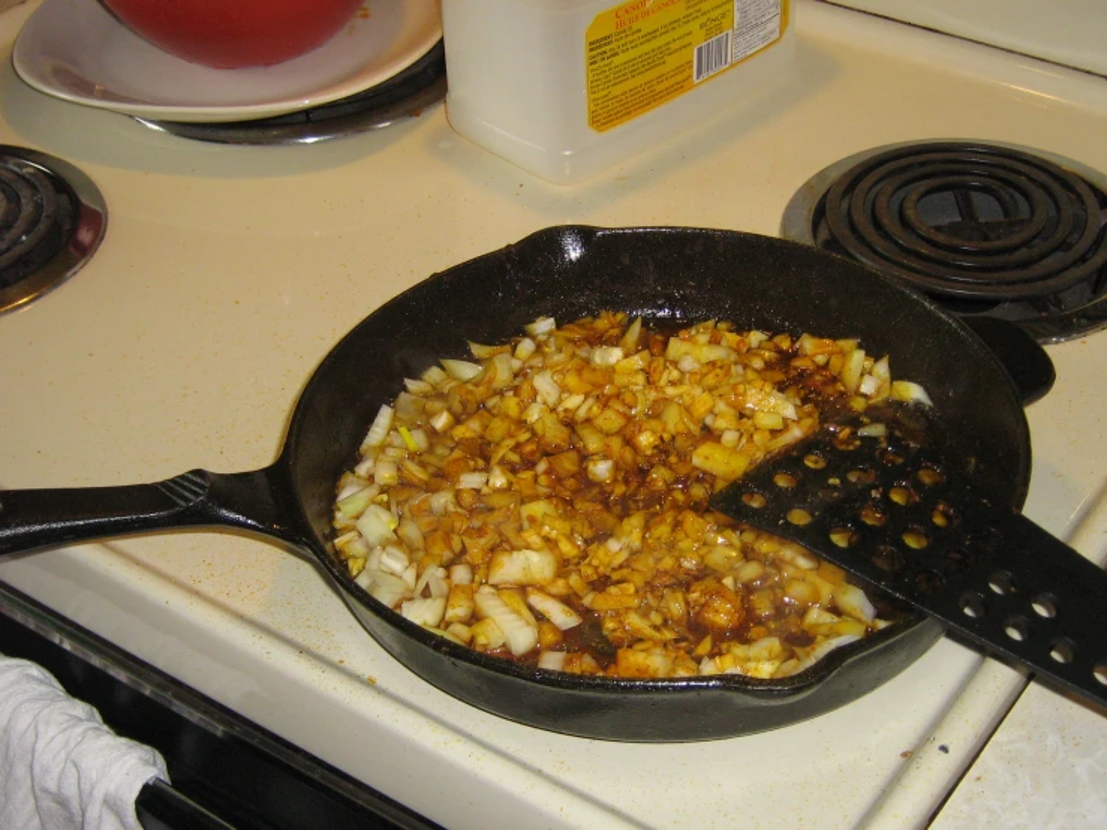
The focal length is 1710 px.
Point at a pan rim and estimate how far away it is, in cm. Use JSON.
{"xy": [599, 680], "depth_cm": 61.5}
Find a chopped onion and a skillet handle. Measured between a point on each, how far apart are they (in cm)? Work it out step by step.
Chopped onion: pixel (507, 621), depth ≈ 69.4 cm
Skillet handle: pixel (1017, 355), depth ≈ 75.0 cm
Gap in the image plane ≈ 24.8 cm
Depth gap = 75.0 − 69.4 = 5.6 cm
Total distance = √(gap in the image plane² + depth gap²) = √(24.8² + 5.6²) = 25.4 cm
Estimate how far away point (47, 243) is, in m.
0.92
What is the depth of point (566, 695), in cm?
62.4
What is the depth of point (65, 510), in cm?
65.8
